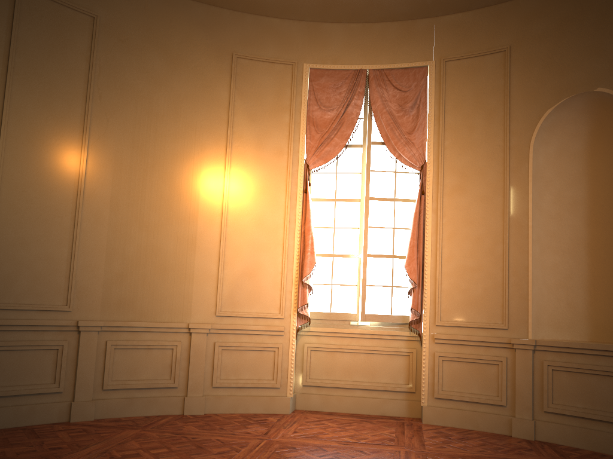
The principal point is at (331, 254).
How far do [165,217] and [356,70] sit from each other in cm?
261

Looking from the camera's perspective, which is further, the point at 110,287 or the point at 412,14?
the point at 412,14

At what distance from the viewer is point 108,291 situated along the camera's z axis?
16.3 feet

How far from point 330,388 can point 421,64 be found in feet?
11.9

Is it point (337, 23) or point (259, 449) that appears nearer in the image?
point (259, 449)

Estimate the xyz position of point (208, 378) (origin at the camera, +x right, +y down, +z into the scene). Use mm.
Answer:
(-1235, 1253, 5330)

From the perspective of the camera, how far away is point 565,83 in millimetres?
4938

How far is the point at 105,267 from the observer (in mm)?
4965

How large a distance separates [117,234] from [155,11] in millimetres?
2326

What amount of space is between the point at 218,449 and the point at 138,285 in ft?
6.31

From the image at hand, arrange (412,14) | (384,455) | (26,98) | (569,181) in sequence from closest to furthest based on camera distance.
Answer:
1. (384,455)
2. (26,98)
3. (569,181)
4. (412,14)

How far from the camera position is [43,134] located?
15.4 ft

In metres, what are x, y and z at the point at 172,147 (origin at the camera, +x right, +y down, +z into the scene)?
(-1.61, -1.08, 5.38)

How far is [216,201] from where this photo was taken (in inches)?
217

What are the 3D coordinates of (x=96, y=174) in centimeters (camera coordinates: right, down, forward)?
(-220, -74, 497)

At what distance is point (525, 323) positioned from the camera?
4928 mm

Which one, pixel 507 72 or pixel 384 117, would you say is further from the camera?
pixel 384 117

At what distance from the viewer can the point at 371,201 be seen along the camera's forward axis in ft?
18.9

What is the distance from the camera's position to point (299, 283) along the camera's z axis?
220 inches

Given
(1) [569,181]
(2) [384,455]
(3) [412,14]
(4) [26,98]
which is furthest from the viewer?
(3) [412,14]

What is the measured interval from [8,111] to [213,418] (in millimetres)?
3253

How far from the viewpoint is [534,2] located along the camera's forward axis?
5.22 meters

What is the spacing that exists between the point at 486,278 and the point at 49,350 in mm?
4054
